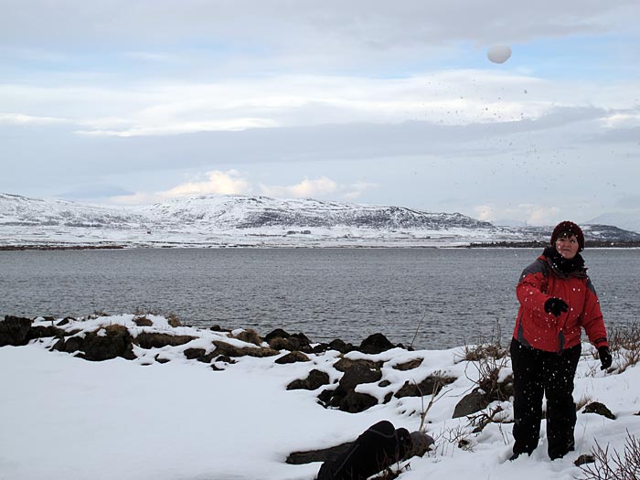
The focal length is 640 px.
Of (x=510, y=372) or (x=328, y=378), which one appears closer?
(x=510, y=372)

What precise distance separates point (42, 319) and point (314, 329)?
12934 mm

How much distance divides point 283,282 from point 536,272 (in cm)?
5344

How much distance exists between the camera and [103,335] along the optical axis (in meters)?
15.1

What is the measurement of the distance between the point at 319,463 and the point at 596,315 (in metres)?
3.54

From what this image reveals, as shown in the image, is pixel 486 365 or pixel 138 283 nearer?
pixel 486 365

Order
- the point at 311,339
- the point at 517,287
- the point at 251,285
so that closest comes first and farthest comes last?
1. the point at 517,287
2. the point at 311,339
3. the point at 251,285

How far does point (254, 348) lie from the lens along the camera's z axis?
14.2 m

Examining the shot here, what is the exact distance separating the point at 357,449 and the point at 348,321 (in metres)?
26.2

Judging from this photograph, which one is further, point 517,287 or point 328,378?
point 328,378

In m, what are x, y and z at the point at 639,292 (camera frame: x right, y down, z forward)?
(23.81, 3.88, 47.94)

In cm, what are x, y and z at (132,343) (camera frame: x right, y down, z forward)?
(-436, 240, 1494)

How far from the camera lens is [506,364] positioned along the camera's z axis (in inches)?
365

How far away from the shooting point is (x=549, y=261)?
5379mm

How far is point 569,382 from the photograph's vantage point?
17.8 ft

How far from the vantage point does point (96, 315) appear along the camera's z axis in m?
20.6

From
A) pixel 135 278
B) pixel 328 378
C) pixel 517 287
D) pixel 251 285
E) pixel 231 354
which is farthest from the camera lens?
pixel 135 278

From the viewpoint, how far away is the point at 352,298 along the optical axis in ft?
143

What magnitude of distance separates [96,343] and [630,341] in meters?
10.6

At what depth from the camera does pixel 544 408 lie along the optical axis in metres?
7.05

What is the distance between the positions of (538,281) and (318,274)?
6743 cm

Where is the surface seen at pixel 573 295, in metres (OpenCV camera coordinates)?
(2.11, 0.46, 5.36)

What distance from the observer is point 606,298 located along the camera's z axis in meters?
43.2
